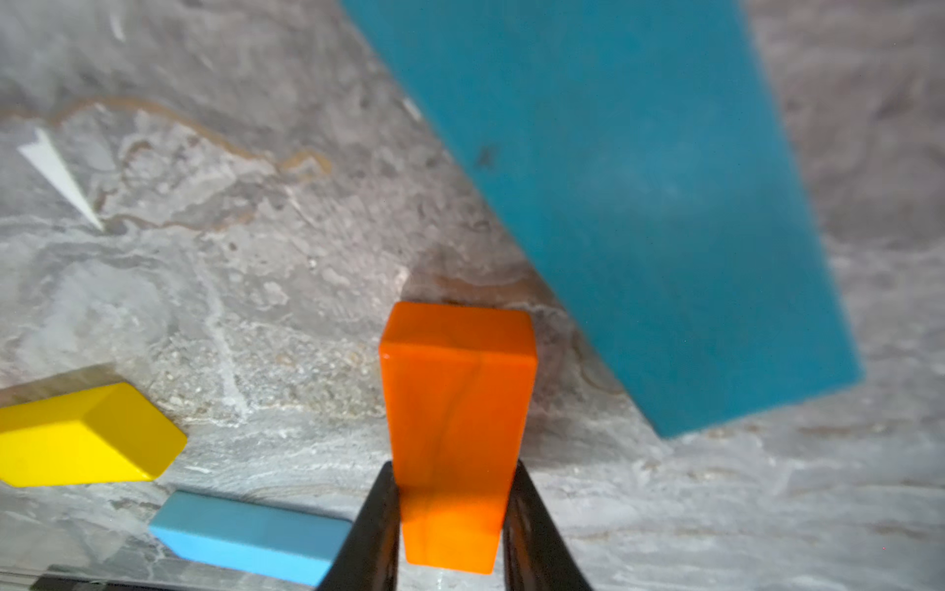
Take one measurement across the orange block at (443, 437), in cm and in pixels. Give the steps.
Real span ~ 2.8 cm
Opposite edges: (390, 433), (519, 444)
Span in the image = sqrt((519 - 390)**2 + (444 - 433)**2) = 129 px
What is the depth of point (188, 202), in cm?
6.8
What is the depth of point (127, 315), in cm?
9.1
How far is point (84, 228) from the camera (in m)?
0.077
